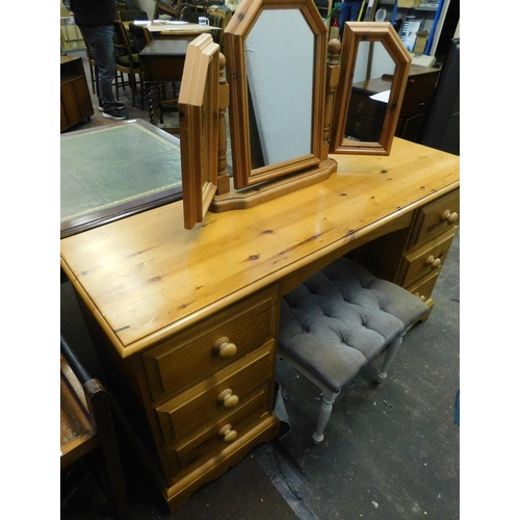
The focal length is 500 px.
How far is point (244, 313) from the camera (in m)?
1.358
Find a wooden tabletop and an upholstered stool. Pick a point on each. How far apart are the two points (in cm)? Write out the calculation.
Wooden tabletop: pixel (239, 244), depth ≈ 140.1 cm
Upholstered stool: pixel (343, 327), depth ≈ 172.2 cm
Difference across the image ≈ 43.7 cm
Depth difference = 172.2 − 140.1 = 32.1 cm
Total distance = √(difference across the image² + depth difference²) = √(43.7² + 32.1²) = 54.2 cm
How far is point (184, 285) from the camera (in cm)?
125.7
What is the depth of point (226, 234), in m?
1.440
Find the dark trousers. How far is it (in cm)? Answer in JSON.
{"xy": [103, 61], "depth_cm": 435.3}
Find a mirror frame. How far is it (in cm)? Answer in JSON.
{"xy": [200, 128], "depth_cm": 122.8}
